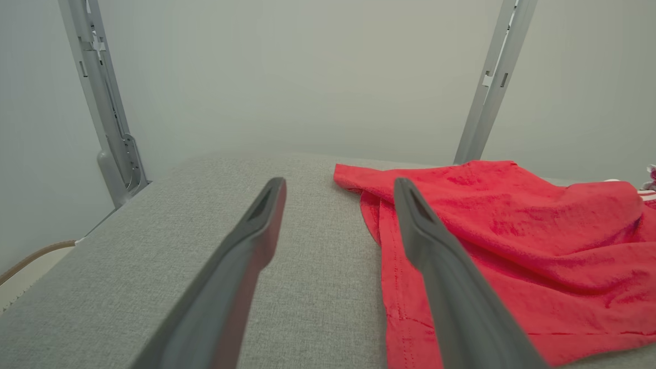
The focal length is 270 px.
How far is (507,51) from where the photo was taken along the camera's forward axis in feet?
2.04

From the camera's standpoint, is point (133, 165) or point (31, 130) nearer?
point (31, 130)

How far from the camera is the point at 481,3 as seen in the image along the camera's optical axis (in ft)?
1.89

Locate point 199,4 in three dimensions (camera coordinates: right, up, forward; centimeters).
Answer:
(-30.4, 42.4, 60.5)

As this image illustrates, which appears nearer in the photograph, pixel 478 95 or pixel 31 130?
pixel 31 130

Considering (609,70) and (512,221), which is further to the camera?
(609,70)

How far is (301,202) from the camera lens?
0.34 m

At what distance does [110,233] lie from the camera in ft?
0.98

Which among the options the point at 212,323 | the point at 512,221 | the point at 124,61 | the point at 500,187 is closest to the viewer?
the point at 212,323

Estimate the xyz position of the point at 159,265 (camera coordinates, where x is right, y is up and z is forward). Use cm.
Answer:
(-15.8, -7.7, 25.4)

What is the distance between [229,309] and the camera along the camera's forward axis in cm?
6.5

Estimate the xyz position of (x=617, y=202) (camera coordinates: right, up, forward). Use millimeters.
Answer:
(295, -19, 265)

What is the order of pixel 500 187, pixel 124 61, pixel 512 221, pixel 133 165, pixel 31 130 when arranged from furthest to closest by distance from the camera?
pixel 133 165
pixel 124 61
pixel 31 130
pixel 500 187
pixel 512 221

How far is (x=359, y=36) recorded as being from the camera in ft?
2.05

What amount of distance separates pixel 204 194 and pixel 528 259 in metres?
0.37

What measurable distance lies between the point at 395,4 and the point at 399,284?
61.4cm

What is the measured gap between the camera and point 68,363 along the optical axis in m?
0.18

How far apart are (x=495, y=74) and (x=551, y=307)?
616mm

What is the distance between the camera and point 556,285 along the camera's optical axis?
24.3 cm

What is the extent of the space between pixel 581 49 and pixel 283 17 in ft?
2.34

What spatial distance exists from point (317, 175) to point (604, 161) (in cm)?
86.9

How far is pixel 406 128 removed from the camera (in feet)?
2.40

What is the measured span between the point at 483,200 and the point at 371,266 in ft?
0.51
